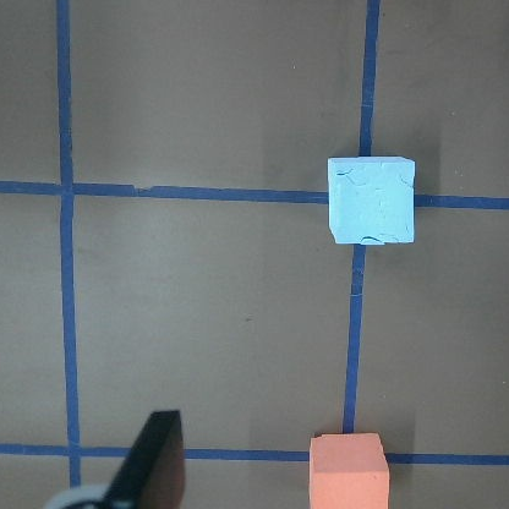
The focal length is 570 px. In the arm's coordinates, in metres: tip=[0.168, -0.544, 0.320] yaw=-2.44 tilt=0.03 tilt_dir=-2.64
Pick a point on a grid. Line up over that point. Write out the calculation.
Grid: at (360, 301)
Going straight down, the gripper lands at: (313, 239)
Offset right in the image ≈ 0.039 m
Offset up in the image ≈ -0.056 m
Image right, in the arm's axes = (cos(yaw), sin(yaw)) = (cos(-2.44), sin(-2.44)) = (-0.764, -0.645)
Image up, in the arm's axes = (-sin(yaw), cos(yaw)) = (0.645, -0.764)
Move = offset right × image right + offset up × image up = 0.039 × (-0.764, -0.645) + (-0.056) × (0.645, -0.764) = (-0.066, 0.018) m
Target = tip + move = (0.168, -0.544) + (-0.066, 0.018) = (0.102, -0.526) m
Length of the move = √((-0.066)² + 0.018²) = 0.068 m
Already lined up (within 0.02 m)? 0.068 ≥ 0.02, so no
